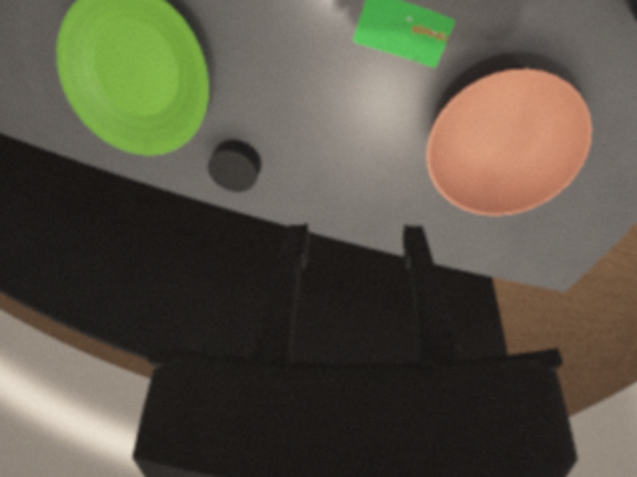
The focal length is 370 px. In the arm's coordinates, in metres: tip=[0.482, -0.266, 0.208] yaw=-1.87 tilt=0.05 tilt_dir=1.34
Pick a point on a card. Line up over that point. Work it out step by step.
Card: at (403, 29)
Where the gripper would land: (369, 34)
Error right in the image ≈ 0.032 m
Error up in the image ≈ 0.007 m
Image right, in the arm's axes = (cos(yaw), sin(yaw)) = (cos(-1.87), sin(-1.87)) = (-0.295, -0.956)
Image up, in the arm's axes = (-sin(yaw), cos(yaw)) = (0.956, -0.295)
Move = error right × image right + error up × image up = 0.032 × (-0.295, -0.956) + 0.007 × (0.956, -0.295) = (-0.003, -0.033) m
New position = tip + move = (0.482, -0.266) + (-0.003, -0.033) = (0.479, -0.299) m
Distance to move = √((-0.003)² + (-0.033)²) = 0.033 m
Lined up before the move (within 0.02 m)? 0.033 ≥ 0.02, so no
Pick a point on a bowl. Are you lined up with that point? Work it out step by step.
Bowl: at (509, 143)
Where the gripper would land: (369, 34)
Error right in the image ≈ 0.164 m
Error up in the image ≈ -0.114 m
Image right, in the arm's axes = (cos(yaw), sin(yaw)) = (cos(-1.87), sin(-1.87)) = (-0.295, -0.956)
Image up, in the arm's axes = (-sin(yaw), cos(yaw)) = (0.956, -0.295)
Move = error right × image right + error up × image up = 0.164 × (-0.295, -0.956) + (-0.114) × (0.956, -0.295) = (-0.157, -0.123) m
New position = tip + move = (0.482, -0.266) + (-0.157, -0.123) = (0.325, -0.389) m
Distance to move = √((-0.157)² + (-0.123)²) = 0.199 m
Lined up (within 0.02 m)? 0.199 ≥ 0.02, so no
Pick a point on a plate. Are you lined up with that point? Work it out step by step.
Plate: at (133, 69)
Where the gripper would land: (369, 34)
Error right in the image ≈ -0.267 m
Error up in the image ≈ -0.025 m
Image right, in the arm's axes = (cos(yaw), sin(yaw)) = (cos(-1.87), sin(-1.87)) = (-0.295, -0.956)
Image up, in the arm's axes = (-sin(yaw), cos(yaw)) = (0.956, -0.295)
Move = error right × image right + error up × image up = -0.267 × (-0.295, -0.956) + (-0.025) × (0.956, -0.295) = (0.055, 0.263) m
New position = tip + move = (0.482, -0.266) + (0.055, 0.263) = (0.537, -0.003) m
Distance to move = √(0.055² + 0.263²) = 0.269 m
Lined up (within 0.02 m)? 0.269 ≥ 0.02, so no
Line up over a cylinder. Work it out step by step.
Cylinder: at (235, 165)
Where the gripper would land: (369, 34)
Error right in the image ≈ -0.151 m
Error up in the image ≈ -0.145 m
Image right, in the arm's axes = (cos(yaw), sin(yaw)) = (cos(-1.87), sin(-1.87)) = (-0.295, -0.956)
Image up, in the arm's axes = (-sin(yaw), cos(yaw)) = (0.956, -0.295)
Move = error right × image right + error up × image up = -0.151 × (-0.295, -0.956) + (-0.145) × (0.956, -0.295) = (-0.094, 0.187) m
New position = tip + move = (0.482, -0.266) + (-0.094, 0.187) = (0.388, -0.079) m
Distance to move = √((-0.094)² + 0.187²) = 0.209 m
Lined up before the move (within 0.02 m)? 0.209 ≥ 0.02, so no
